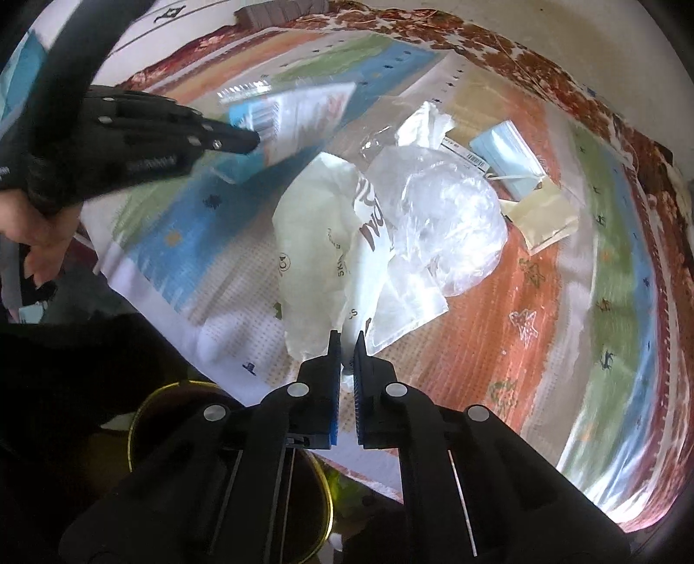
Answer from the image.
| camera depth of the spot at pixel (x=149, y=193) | 26.8cm |
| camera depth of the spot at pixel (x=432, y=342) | 19.3cm |
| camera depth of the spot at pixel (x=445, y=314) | 20.5cm |
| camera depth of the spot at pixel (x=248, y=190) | 26.4cm |
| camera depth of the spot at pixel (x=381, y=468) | 16.3cm |
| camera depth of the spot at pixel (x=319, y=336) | 13.7cm |
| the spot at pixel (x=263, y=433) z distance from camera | 5.8cm |
